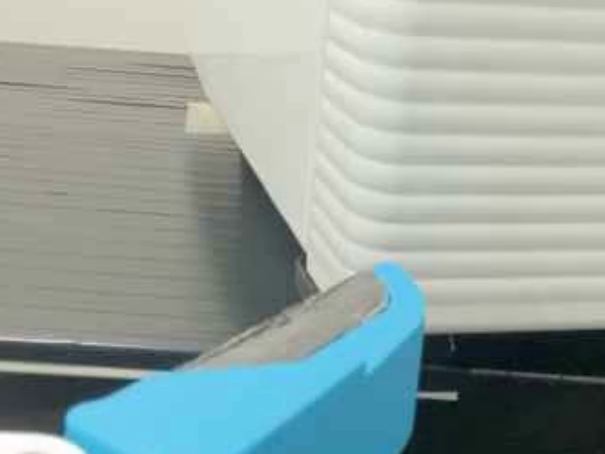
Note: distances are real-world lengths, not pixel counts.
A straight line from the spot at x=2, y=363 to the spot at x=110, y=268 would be 6.7 cm long.
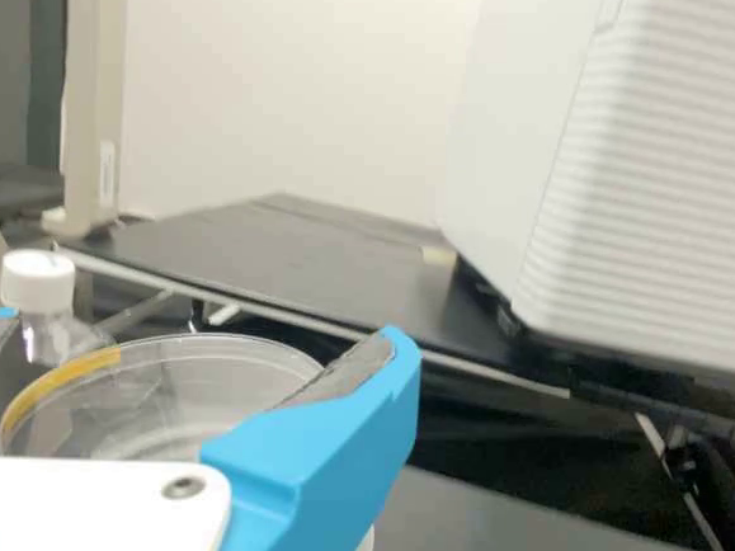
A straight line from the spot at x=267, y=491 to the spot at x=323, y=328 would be 33.9 cm long.
